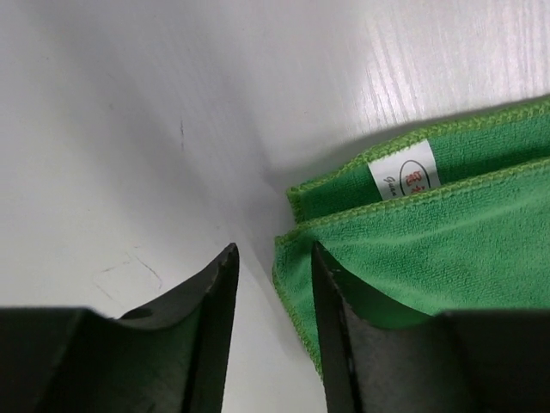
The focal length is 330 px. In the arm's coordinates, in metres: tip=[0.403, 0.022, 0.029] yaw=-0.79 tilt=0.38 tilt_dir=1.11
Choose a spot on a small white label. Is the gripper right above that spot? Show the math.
Small white label: at (406, 175)
Spot straight below the gripper: (273, 226)
Offset right in the picture ~ 0.057 m
Offset up in the picture ~ 0.032 m
Picture right, in the arm's axes = (cos(yaw), sin(yaw)) = (cos(-0.79), sin(-0.79)) = (0.704, -0.710)
Picture up, in the arm's axes = (-sin(yaw), cos(yaw)) = (0.710, 0.704)
Move = offset right * picture right + offset up * picture up = 0.057 * (0.704, -0.710) + 0.032 * (0.710, 0.704) = (0.063, -0.018) m
Target = tip + move = (0.403, 0.022) + (0.063, -0.018) = (0.466, 0.004) m
Distance to move = sqrt(0.063**2 + (-0.018)**2) = 0.066 m
Lined up (within 0.02 m)? 0.066 >= 0.02, so no
